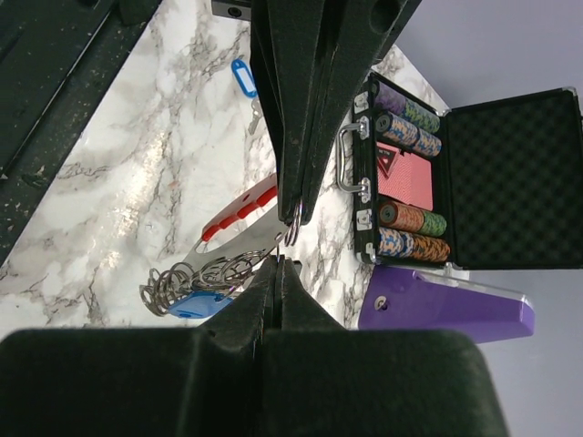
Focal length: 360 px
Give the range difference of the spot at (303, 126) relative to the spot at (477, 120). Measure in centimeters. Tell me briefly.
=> -52.7 centimeters, approximately.
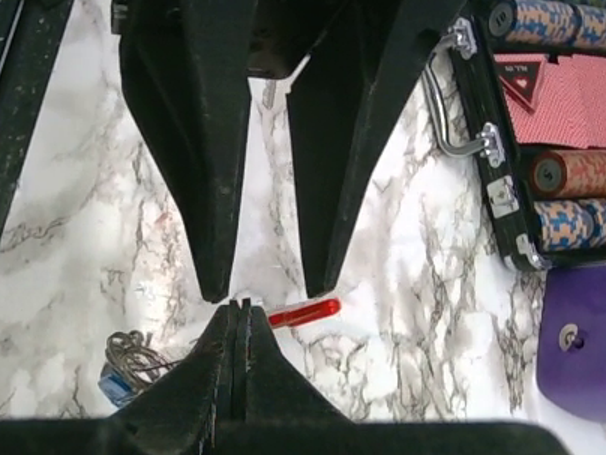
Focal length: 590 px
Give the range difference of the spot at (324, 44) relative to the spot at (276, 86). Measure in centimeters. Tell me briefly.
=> -26.0 centimeters, approximately.
